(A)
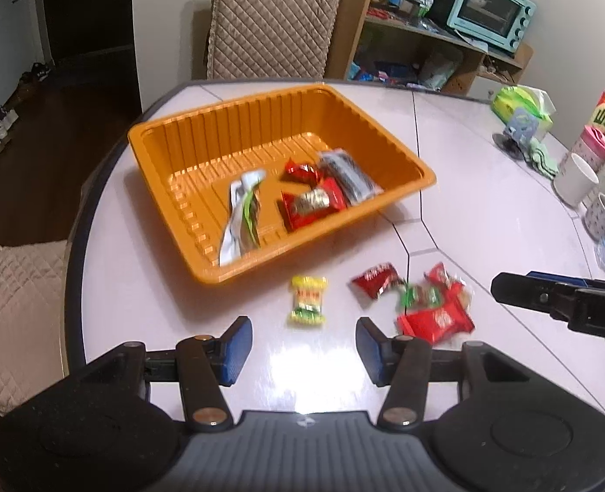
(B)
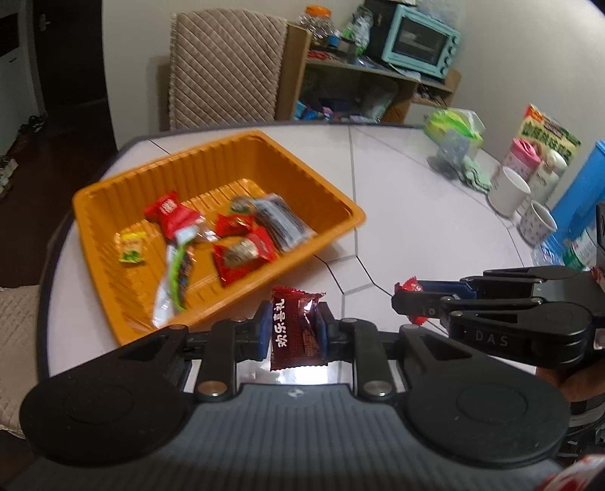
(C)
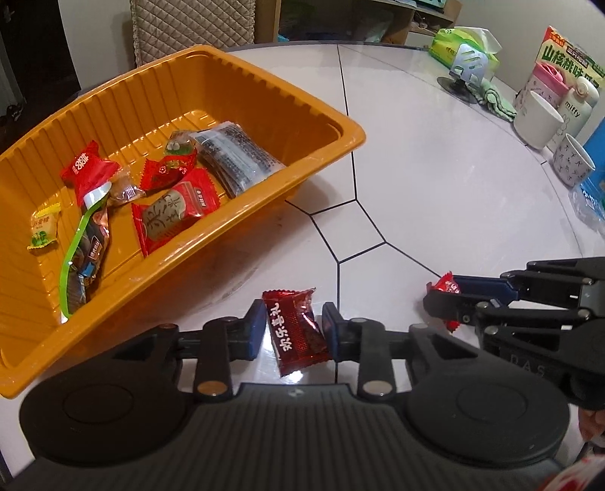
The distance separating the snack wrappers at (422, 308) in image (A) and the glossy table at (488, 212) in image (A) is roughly twenty-three centimetres.
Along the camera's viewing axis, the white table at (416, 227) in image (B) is forty-two centimetres out.
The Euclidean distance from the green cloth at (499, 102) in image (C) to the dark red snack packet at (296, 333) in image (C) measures fifty-three centimetres.
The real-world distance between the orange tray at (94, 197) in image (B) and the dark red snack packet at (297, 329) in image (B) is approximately twenty-eight centimetres.
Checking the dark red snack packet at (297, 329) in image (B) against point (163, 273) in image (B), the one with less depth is the dark red snack packet at (297, 329) in image (B).
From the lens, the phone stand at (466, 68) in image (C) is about thirty-five centimetres away.
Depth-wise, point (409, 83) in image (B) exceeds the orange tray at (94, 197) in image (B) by eighty-three centimetres.
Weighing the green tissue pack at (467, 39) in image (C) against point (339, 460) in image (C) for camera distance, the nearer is point (339, 460) in image (C).
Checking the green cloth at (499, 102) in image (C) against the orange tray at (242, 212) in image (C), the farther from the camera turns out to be the green cloth.
